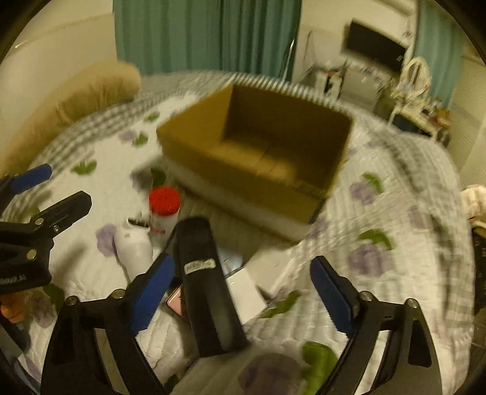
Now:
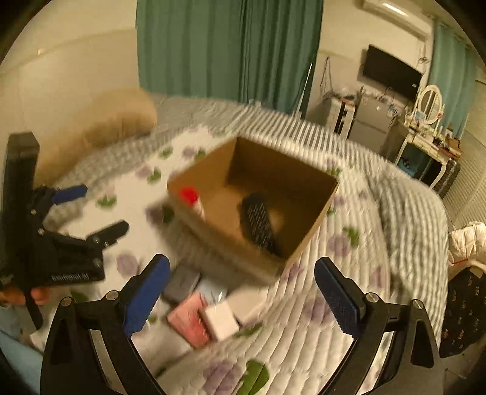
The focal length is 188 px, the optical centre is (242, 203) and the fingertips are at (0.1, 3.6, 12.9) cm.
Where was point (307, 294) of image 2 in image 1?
[347, 246]
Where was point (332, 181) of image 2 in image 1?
[348, 120]
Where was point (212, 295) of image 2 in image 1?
[225, 264]
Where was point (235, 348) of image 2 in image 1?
[274, 333]
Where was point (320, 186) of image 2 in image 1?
[332, 129]
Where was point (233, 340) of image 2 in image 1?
[266, 322]
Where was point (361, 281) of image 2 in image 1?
[398, 222]
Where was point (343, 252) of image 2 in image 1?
[369, 199]
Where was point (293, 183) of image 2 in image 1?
[301, 130]
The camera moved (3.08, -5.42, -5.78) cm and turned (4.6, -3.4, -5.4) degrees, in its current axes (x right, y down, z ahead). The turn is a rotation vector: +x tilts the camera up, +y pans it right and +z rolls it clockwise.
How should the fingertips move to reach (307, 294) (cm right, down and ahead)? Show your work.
In image 1: (347, 246)
Lens distortion: large, but it has little effect on this depth
Without the rotation = (347, 246) rotated by (-4.6, 3.4, 5.4) degrees = (359, 275)
Parallax in x = 359 − 307 = 52 px
Pixels from centre = 359 − 242 = 117 px
Depth = (focal length × move right − pixels from centre × move ahead) / parallax = (188 × 3.08 − 117 × (-5.78)) / 52 = (579.04 − (-676.26)) / 52 = 1255.3 / 52 = 24.1 cm
Right of the camera ≈ 9.6 cm
Down from the camera ≈ 13.3 cm
From the fingertips = (right, down, depth) − fingertips = (9.6, 13.3, 24.1) − (0.1, 3.6, 12.9) = (9.5, 9.7, 11.2) cm
Between the fingers? no
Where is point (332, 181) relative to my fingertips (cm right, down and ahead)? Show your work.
In image 1: (348, 120)
Lens distortion: too large to triangulate
Depth ≈ 29.5 cm
Right of the camera ≈ 15.5 cm
Down from the camera ≈ -3.8 cm
From the fingertips = (right, down, depth) − fingertips = (15.5, -3.8, 29.5) − (0.1, 3.6, 12.9) = (15.4, -7.4, 16.6) cm
Between the fingers? no
